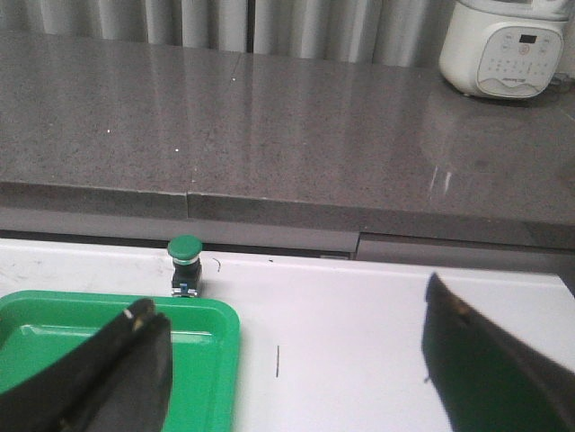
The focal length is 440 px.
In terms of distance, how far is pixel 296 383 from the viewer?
44.8 cm

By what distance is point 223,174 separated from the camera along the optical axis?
59.0 centimetres

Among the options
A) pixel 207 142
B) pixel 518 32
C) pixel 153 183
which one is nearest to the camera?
pixel 153 183

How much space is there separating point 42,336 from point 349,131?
1.692ft

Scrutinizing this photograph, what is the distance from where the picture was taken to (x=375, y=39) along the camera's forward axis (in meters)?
1.01

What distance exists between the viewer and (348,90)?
888 millimetres

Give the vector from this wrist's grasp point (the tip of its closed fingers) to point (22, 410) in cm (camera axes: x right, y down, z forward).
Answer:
(-4.3, -0.1, -4.9)

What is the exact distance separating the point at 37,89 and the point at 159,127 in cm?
25.2

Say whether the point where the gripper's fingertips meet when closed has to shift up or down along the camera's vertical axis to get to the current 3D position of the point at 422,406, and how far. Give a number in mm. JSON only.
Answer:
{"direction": "down", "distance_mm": 165}

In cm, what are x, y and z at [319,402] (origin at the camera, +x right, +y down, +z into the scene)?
(3.4, 19.1, 43.3)

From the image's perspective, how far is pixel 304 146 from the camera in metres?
0.68

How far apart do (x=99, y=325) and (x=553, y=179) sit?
642 millimetres

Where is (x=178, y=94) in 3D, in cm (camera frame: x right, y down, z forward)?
(-19.1, -19.9, 79.9)

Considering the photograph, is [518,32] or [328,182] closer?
[328,182]

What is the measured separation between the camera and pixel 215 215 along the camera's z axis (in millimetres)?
563

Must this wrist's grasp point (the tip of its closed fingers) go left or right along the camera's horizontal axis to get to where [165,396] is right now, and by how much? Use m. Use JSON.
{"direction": "left", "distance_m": 0.033}

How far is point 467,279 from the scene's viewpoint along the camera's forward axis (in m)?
0.60

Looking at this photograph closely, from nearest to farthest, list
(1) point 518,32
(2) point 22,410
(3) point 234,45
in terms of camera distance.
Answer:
(2) point 22,410 < (1) point 518,32 < (3) point 234,45

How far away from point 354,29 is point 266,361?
774mm

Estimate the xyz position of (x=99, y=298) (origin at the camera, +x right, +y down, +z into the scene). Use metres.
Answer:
(-0.199, 0.100, 0.479)

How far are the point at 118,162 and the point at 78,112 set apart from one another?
17.7cm

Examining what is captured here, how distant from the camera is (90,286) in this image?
53.4 centimetres

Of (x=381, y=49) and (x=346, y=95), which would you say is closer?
(x=346, y=95)

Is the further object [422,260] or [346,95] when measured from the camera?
[346,95]

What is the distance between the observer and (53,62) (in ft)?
2.85

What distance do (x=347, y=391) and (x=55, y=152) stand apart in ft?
1.57

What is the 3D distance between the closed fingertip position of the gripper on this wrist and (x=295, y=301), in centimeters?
43.1
